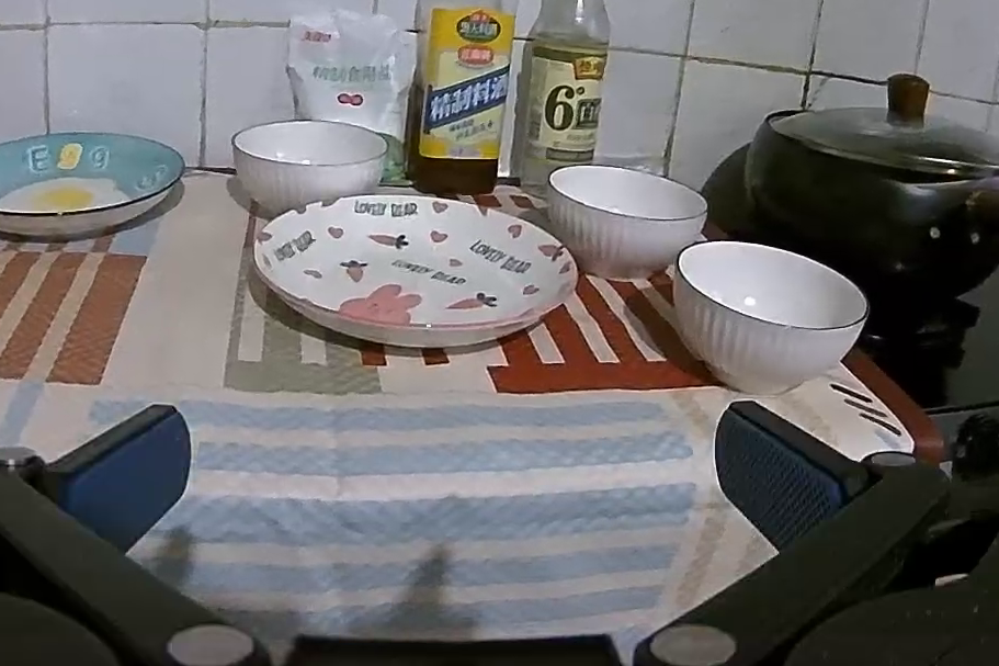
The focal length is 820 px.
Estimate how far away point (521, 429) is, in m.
0.394
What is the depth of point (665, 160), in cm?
81.3
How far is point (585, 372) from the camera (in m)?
0.454
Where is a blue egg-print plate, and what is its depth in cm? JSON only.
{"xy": [64, 182], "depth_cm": 63.6}
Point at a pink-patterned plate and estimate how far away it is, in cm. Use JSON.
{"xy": [413, 270], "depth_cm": 54.6}
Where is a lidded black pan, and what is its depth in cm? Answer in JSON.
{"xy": [895, 180], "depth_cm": 55.6}
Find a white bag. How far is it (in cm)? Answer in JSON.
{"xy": [347, 76], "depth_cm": 70.4}
